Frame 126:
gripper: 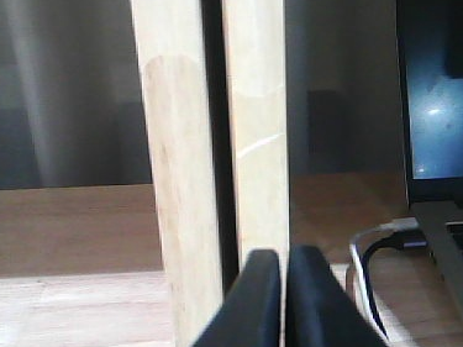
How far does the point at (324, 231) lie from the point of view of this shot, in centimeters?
That's 43.0 cm.
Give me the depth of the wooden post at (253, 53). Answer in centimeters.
15.2 cm.
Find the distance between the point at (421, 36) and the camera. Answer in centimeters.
About 41.6 cm from the camera.
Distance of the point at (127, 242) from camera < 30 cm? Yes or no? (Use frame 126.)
No
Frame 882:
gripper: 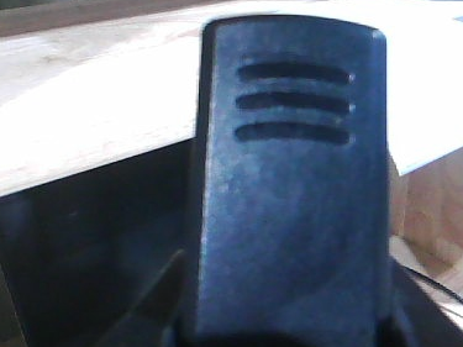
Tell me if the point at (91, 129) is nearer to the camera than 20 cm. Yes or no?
No
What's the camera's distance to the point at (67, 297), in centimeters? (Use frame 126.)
I'd estimate 38.0 cm.
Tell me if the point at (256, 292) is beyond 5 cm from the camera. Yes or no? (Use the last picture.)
Yes
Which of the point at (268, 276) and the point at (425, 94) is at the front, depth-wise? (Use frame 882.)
The point at (268, 276) is in front.
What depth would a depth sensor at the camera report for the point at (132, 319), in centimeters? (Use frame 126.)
That's 35.8 cm.
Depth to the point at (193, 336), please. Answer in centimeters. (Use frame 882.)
I'd estimate 8.8 cm.
